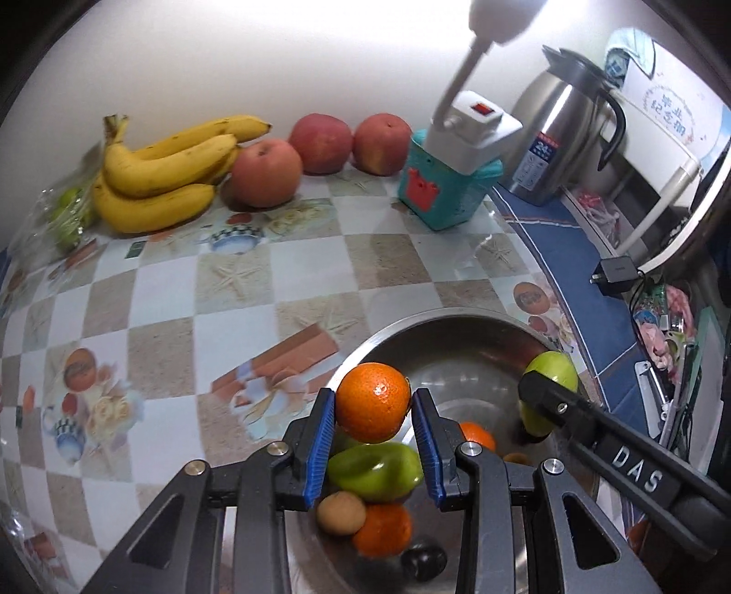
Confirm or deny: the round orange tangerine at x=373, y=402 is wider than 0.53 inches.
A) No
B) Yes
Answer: B)
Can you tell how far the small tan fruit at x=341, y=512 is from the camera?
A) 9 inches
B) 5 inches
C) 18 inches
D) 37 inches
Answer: B)
